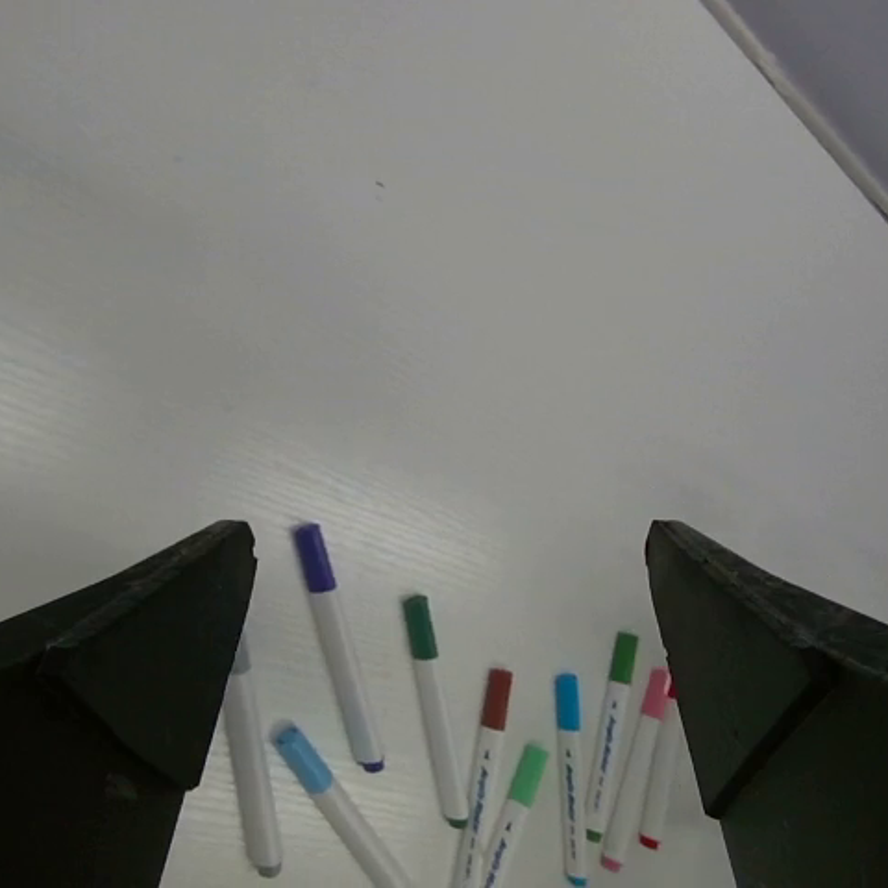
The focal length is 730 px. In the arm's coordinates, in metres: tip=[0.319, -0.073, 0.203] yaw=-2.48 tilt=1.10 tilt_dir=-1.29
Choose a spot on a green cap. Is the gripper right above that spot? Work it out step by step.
Green cap: at (528, 777)
Going straight down, the gripper lands at: (196, 527)
Error right in the image ≈ 0.178 m
Error up in the image ≈ -0.140 m
Image right, in the arm's axes = (cos(yaw), sin(yaw)) = (cos(-2.48), sin(-2.48)) = (-0.789, -0.614)
Image up, in the arm's axes = (-sin(yaw), cos(yaw)) = (0.614, -0.789)
Move = error right × image right + error up × image up = 0.178 × (-0.789, -0.614) + (-0.140) × (0.614, -0.789) = (-0.226, 0.001) m
Goal = tip + move = (0.319, -0.073) + (-0.226, 0.001) = (0.093, -0.072) m
Length of the move = √((-0.226)² + 0.001²) = 0.226 m
Lined up (within 0.02 m)? 0.226 ≥ 0.02, so no
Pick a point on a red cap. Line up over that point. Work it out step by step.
Red cap: at (494, 713)
Going straight down, the gripper lands at: (196, 527)
Error right in the image ≈ 0.154 m
Error up in the image ≈ -0.101 m
Image right, in the arm's axes = (cos(yaw), sin(yaw)) = (cos(-2.48), sin(-2.48)) = (-0.789, -0.614)
Image up, in the arm's axes = (-sin(yaw), cos(yaw)) = (0.614, -0.789)
Move = error right × image right + error up × image up = 0.154 × (-0.789, -0.614) + (-0.101) × (0.614, -0.789) = (-0.184, -0.015) m
Goal = tip + move = (0.319, -0.073) + (-0.184, -0.015) = (0.135, -0.088) m
Length of the move = √((-0.184)² + (-0.015)²) = 0.185 m
Lined up to begin with (within 0.02 m)? 0.185 ≥ 0.02, so no
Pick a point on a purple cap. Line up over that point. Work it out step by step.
Purple cap: at (309, 537)
Going straight down, the gripper lands at: (196, 527)
Error right in the image ≈ 0.048 m
Error up in the image ≈ -0.005 m
Image right, in the arm's axes = (cos(yaw), sin(yaw)) = (cos(-2.48), sin(-2.48)) = (-0.789, -0.614)
Image up, in the arm's axes = (-sin(yaw), cos(yaw)) = (0.614, -0.789)
Move = error right × image right + error up × image up = 0.048 × (-0.789, -0.614) + (-0.005) × (0.614, -0.789) = (-0.041, -0.026) m
Goal = tip + move = (0.319, -0.073) + (-0.041, -0.026) = (0.278, -0.099) m
Length of the move = √((-0.041)² + (-0.026)²) = 0.049 m
Lined up to begin with (within 0.02 m)? 0.049 ≥ 0.02, so no
